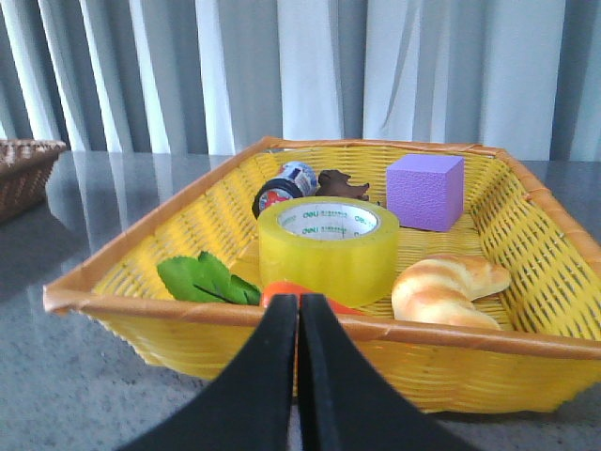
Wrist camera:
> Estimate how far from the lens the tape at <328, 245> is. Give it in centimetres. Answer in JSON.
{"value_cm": 31.1}
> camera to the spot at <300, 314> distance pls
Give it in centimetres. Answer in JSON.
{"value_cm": 10.0}
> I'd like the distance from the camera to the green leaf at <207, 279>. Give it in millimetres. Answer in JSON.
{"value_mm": 281}
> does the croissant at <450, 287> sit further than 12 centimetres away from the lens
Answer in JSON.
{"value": true}
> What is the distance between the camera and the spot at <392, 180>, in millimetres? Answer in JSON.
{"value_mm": 446}
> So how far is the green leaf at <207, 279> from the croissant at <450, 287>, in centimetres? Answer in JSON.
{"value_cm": 14.8}
